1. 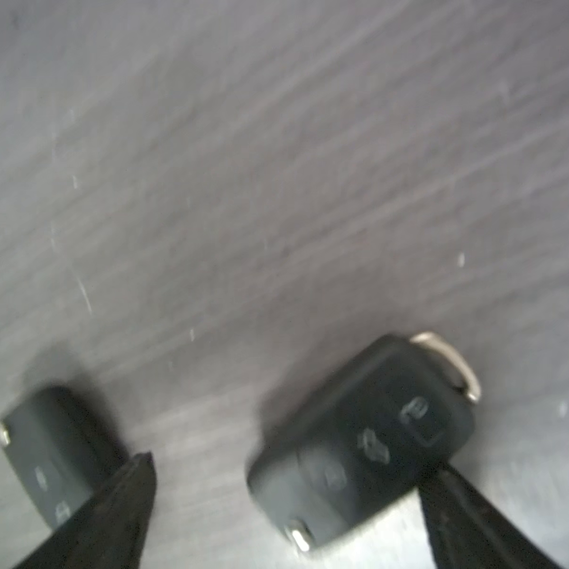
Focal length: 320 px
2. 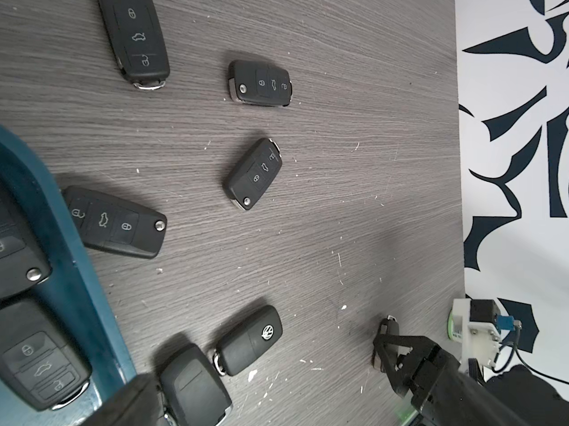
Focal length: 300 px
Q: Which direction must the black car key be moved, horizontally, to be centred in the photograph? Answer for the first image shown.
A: left
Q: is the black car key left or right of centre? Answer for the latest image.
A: left
